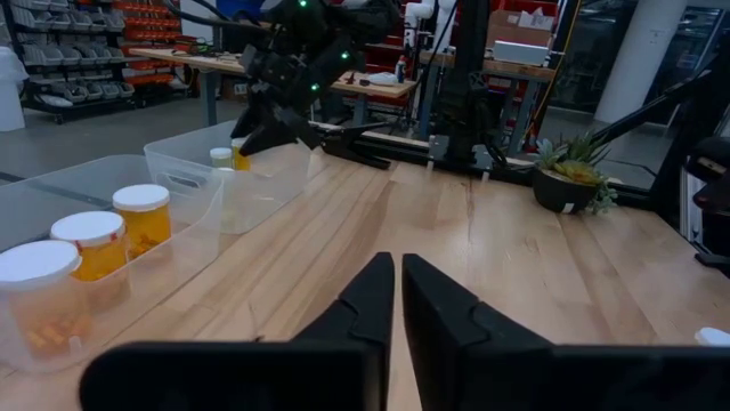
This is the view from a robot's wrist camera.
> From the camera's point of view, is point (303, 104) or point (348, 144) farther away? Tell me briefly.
Looks like point (348, 144).
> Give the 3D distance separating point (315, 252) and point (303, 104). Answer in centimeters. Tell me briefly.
~18.9 centimetres
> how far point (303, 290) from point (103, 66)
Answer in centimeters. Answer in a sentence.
It comes to 423.6 centimetres.
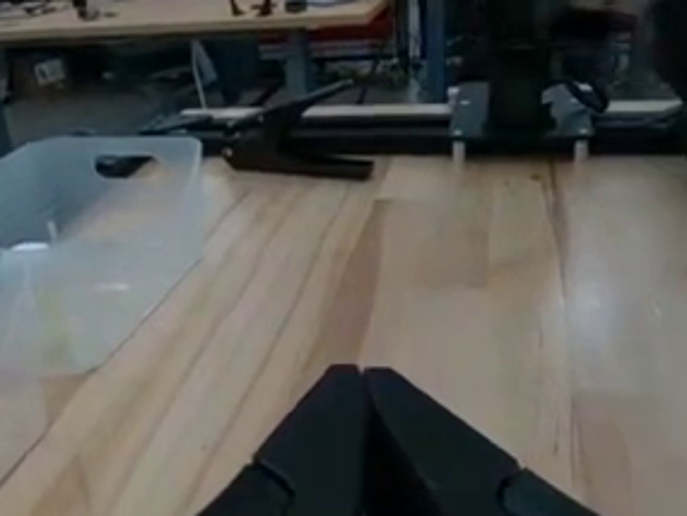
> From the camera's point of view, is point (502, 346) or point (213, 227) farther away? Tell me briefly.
Looks like point (213, 227).
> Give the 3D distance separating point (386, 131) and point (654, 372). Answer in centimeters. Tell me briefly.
~40.4 centimetres
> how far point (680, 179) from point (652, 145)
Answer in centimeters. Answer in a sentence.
It comes to 6.1 centimetres.
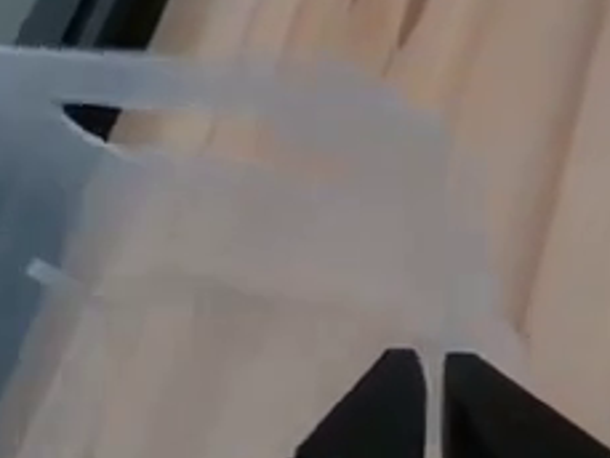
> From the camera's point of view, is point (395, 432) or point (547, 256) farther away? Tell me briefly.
Looks like point (547, 256).
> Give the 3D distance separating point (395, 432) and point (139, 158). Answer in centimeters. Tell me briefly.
~15.8 centimetres
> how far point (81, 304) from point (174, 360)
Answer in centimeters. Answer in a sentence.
It comes to 3.2 centimetres.
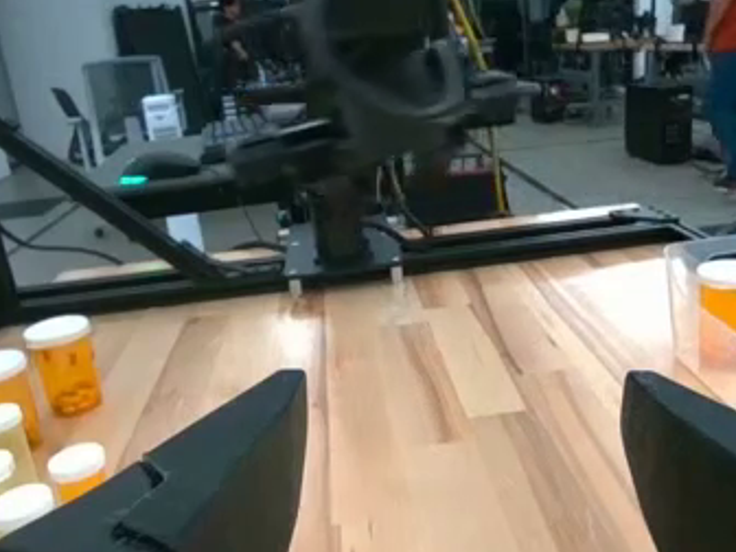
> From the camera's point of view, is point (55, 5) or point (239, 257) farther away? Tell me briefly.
Looks like point (55, 5).
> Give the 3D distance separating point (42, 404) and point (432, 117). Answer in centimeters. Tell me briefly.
~38.5 centimetres
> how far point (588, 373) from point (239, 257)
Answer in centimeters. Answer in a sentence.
It comes to 45.0 centimetres.
